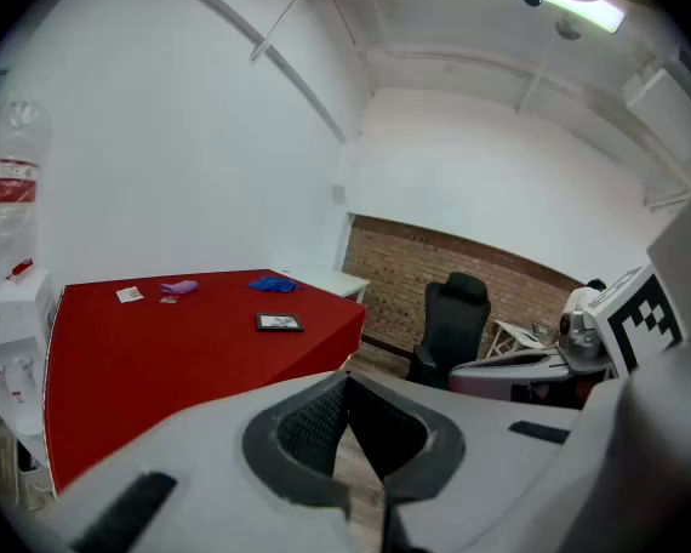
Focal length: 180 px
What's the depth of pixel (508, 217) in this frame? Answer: I'd estimate 138.0 centimeters.
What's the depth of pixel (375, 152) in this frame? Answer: I'd estimate 180.7 centimeters.
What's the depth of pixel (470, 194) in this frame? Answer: I'd estimate 150.2 centimeters.
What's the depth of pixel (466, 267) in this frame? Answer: I'd estimate 170.7 centimeters.
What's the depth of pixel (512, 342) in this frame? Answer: I'd estimate 145.8 centimeters.
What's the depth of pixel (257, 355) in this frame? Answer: I'd estimate 42.1 centimeters.
